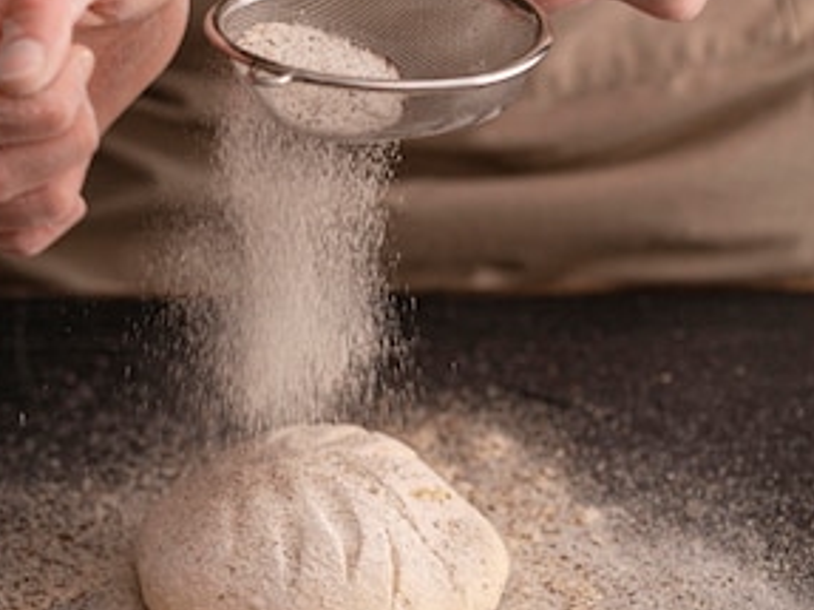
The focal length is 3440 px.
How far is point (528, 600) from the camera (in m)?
1.066
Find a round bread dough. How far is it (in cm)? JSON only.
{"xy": [319, 557], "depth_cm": 104.2}
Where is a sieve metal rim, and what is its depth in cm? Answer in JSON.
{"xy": [372, 83], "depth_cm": 102.4}
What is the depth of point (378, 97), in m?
1.048
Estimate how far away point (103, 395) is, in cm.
119.1
